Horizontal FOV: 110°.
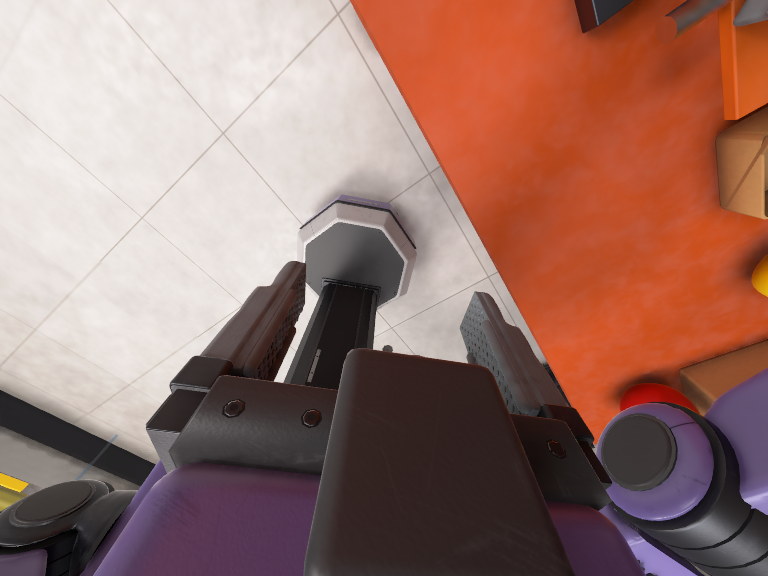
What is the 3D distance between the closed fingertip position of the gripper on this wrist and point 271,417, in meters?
0.103

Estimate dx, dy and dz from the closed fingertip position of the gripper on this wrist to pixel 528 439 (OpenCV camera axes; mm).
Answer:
(34, 33, -90)

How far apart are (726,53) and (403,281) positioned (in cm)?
92.6

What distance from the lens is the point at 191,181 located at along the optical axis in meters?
1.178

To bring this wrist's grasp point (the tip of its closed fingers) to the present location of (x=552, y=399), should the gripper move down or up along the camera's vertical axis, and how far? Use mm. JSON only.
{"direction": "down", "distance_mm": 33}

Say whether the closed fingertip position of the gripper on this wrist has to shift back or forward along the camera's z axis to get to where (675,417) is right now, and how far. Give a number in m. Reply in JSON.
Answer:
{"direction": "forward", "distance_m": 0.035}

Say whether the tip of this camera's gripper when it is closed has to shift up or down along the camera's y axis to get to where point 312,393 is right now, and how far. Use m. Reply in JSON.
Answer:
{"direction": "down", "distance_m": 0.021}

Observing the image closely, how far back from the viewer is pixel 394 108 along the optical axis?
3.364 ft

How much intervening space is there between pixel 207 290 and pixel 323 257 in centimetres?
82.7

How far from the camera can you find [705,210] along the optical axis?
436 millimetres

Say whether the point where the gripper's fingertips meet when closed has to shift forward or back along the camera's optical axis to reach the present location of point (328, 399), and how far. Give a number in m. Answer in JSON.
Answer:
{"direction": "back", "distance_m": 0.090}

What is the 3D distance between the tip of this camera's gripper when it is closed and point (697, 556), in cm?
25.2

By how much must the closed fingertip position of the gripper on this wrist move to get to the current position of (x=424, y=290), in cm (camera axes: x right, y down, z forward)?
(21.3, 0.8, 127.8)

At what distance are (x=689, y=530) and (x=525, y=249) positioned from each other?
1.269ft

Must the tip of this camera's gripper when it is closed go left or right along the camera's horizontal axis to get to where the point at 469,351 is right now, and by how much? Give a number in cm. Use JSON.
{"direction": "right", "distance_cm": 4.4}

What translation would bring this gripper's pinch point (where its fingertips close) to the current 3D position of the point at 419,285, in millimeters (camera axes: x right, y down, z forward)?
(184, -19, 1263)

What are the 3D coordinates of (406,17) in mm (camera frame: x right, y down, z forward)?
(27, -328, 328)

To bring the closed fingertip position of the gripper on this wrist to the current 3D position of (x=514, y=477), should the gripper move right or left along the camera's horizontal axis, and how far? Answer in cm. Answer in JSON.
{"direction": "right", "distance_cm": 1.6}

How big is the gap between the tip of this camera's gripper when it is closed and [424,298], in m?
1.323

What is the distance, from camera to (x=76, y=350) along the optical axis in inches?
67.83
